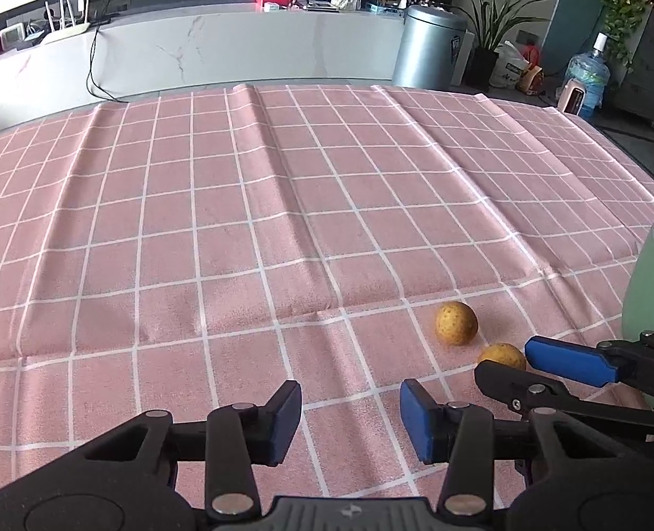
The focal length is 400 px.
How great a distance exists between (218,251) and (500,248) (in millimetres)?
206

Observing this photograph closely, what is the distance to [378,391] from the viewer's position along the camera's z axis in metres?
0.190

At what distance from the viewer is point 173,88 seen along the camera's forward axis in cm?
140.1

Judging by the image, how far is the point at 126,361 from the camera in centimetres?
18.3

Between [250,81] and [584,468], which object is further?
[250,81]

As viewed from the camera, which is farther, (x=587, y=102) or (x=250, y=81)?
(x=587, y=102)

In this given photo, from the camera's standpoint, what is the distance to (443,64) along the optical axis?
4.664 ft

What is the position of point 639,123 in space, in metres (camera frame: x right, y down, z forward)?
(2.626, -1.287, 2.436)

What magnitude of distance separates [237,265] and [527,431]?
0.634ft

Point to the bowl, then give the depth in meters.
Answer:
(640, 286), 0.195 meters

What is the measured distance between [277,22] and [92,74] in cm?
76.0

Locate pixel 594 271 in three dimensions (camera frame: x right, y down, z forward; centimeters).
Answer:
(22.6, 0.2, 28.0)

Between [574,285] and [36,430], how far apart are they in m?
0.366

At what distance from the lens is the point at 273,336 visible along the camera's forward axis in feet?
0.674

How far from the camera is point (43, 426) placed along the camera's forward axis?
149mm

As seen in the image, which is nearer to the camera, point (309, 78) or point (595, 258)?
point (595, 258)

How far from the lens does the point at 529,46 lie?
76.51 inches

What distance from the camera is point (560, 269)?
10.74 inches
